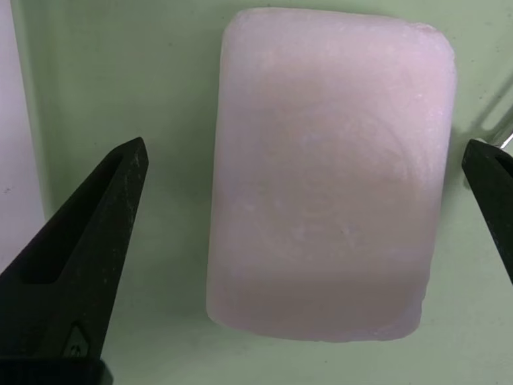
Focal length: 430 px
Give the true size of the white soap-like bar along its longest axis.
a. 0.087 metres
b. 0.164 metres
a
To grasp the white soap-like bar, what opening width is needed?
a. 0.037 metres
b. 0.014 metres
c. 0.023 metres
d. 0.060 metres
d
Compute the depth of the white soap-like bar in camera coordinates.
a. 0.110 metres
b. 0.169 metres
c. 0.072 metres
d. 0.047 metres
a
